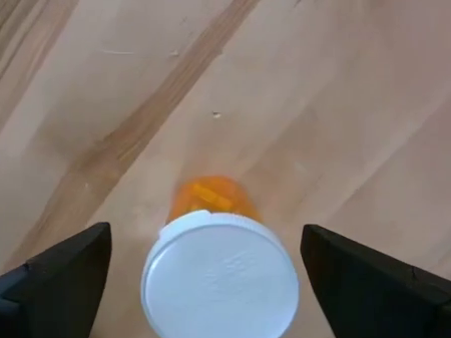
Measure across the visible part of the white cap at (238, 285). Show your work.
Actual span ≈ 4.2 cm
Edge pixels: (141, 285), (298, 285)
Apparent span = 298 − 141 = 157 px
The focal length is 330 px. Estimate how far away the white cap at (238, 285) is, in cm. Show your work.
Depth = focal length × actual span / apparent span = 330 × 4.2 / 157 = 8.8 cm
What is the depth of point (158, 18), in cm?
12.9
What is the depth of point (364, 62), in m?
0.13
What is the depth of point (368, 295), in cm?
7.4
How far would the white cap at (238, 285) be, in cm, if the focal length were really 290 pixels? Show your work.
Depth = focal length × actual span / apparent span = 290 × 4.2 / 157 = 7.8 cm
